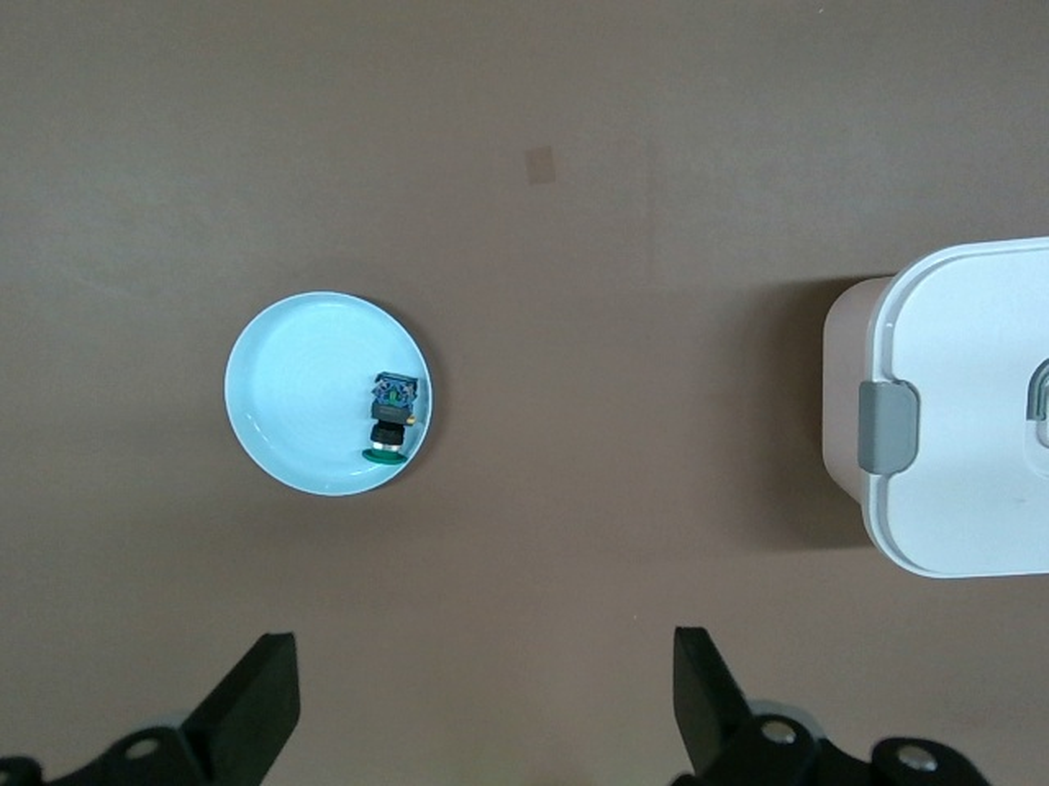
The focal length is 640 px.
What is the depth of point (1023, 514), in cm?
45.2
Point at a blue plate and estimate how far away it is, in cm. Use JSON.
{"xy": [307, 359], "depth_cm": 58.1}
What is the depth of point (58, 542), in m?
0.617
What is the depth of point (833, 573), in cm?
62.0
